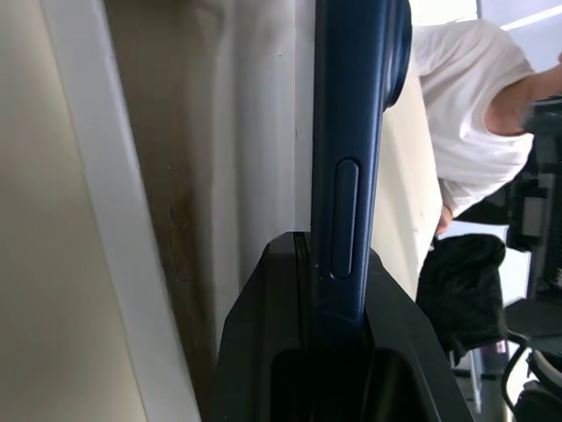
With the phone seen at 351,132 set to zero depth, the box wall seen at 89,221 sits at 2.1 cm.
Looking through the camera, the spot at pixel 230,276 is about 10.2 cm away.
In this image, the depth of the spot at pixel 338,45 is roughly 5.4 cm.
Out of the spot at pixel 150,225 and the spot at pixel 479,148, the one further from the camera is the spot at pixel 479,148.
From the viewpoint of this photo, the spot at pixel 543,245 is 16.6 cm away.
